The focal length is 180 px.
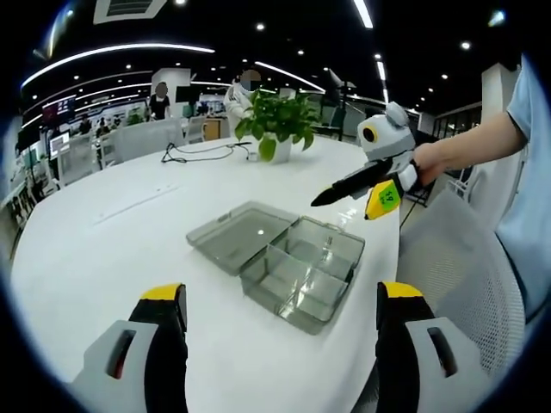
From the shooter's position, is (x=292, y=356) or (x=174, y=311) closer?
(x=174, y=311)

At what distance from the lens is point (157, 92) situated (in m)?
2.518

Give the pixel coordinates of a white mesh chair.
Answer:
(456,259)

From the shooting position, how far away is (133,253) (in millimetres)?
232

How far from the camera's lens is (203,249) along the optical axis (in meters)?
0.239

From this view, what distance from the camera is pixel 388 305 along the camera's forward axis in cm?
7.2

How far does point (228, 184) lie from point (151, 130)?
839 mm

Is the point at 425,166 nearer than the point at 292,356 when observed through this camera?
No

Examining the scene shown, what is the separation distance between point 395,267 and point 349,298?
124 millimetres

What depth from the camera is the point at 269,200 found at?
0.446 m

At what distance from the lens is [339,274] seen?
25.3 cm

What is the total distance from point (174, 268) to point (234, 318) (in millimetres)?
124

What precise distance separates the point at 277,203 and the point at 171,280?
11.57 inches

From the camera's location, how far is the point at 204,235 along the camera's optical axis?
0.270 metres

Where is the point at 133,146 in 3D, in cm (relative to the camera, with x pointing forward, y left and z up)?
(77.0, 86.2, 34.7)

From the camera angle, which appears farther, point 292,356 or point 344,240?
point 344,240

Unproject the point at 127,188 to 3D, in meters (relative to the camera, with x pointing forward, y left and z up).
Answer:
(0.436, 0.496, 0.054)

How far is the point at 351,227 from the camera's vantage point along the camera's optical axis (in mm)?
372

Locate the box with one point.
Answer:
(288, 262)
